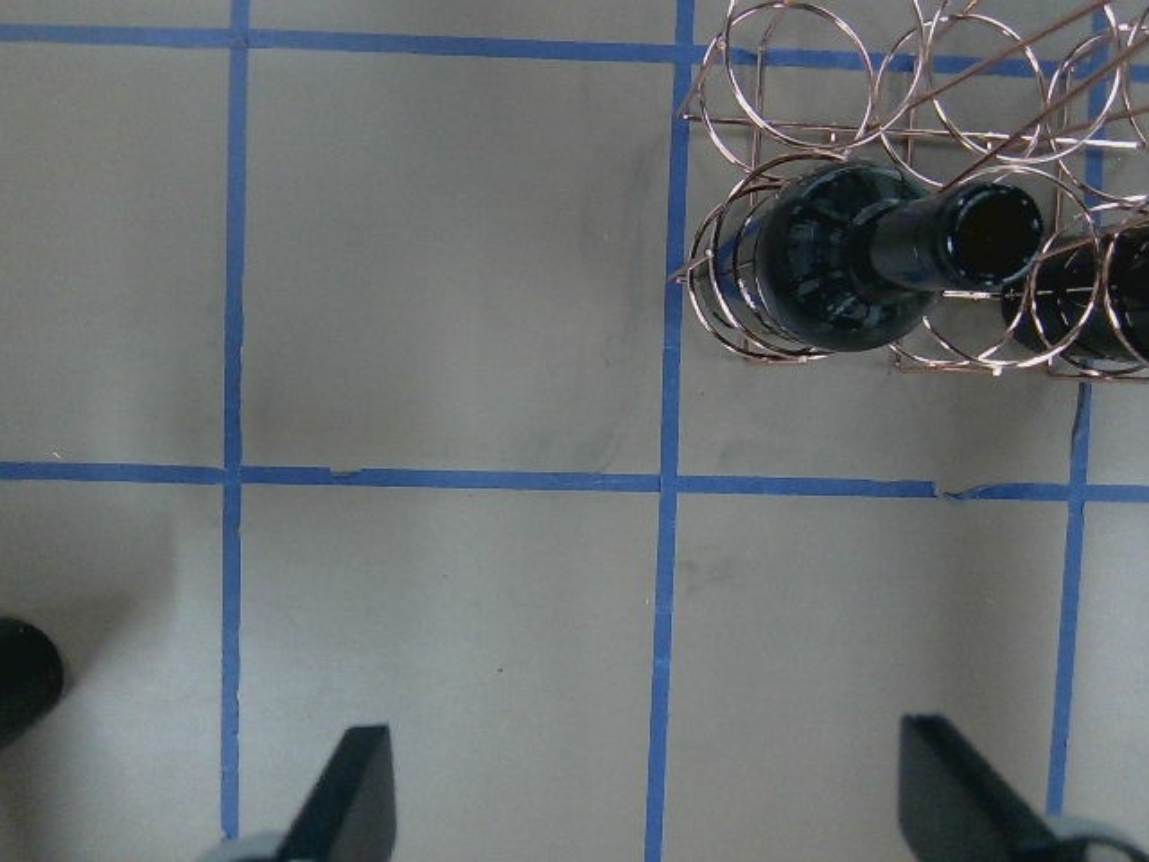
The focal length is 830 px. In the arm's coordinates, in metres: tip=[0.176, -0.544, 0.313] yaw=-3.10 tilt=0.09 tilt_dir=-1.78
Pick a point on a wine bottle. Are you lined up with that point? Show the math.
Wine bottle: pixel (859, 252)
Where the gripper would land: (589, 533)
Offset right in the image ≈ 0.083 m
Offset up in the image ≈ 0.116 m
Image right, in the arm's axes = (cos(yaw), sin(yaw)) = (cos(-3.10), sin(-3.10)) = (-0.999, -0.042)
Image up, in the arm's axes = (-sin(yaw), cos(yaw)) = (0.042, -0.999)
Move = offset right · image right + offset up · image up = 0.083 · (-0.999, -0.042) + 0.116 · (0.042, -0.999) = (-0.078, -0.119) m
Goal = tip + move = (0.176, -0.544) + (-0.078, -0.119) = (0.098, -0.663) m
Length of the move = √((-0.078)² + (-0.119)²) = 0.142 m
Lined up (within 0.02 m)? 0.142 ≥ 0.02, so no
